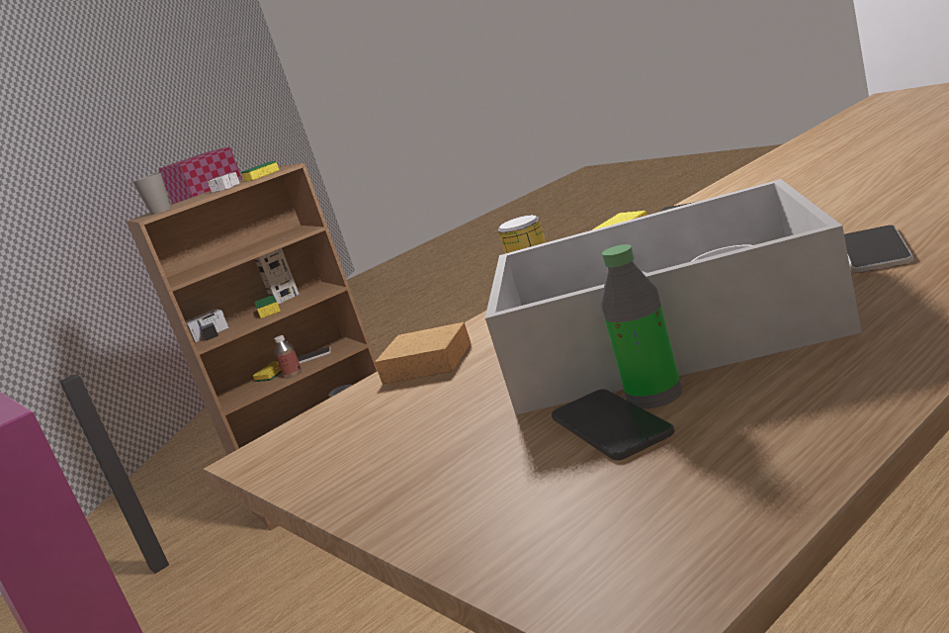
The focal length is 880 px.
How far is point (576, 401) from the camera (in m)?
0.957
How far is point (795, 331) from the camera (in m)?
0.930
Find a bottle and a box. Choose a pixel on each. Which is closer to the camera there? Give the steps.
Bottle: at (638, 332), depth ≈ 87.9 cm
Box: at (423, 353), depth ≈ 118.3 cm
Depths: 87.9 < 118.3
Answer: bottle
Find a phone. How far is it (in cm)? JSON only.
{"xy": [612, 424], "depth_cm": 88.0}
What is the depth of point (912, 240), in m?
1.127
